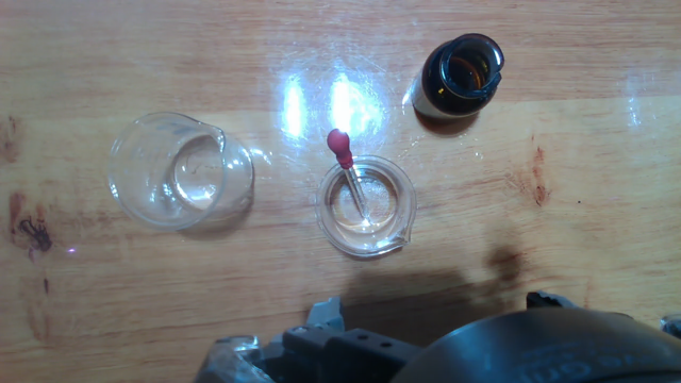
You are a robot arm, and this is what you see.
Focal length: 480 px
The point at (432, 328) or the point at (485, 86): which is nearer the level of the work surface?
point at (432, 328)

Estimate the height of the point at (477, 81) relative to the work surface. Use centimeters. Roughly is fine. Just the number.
9

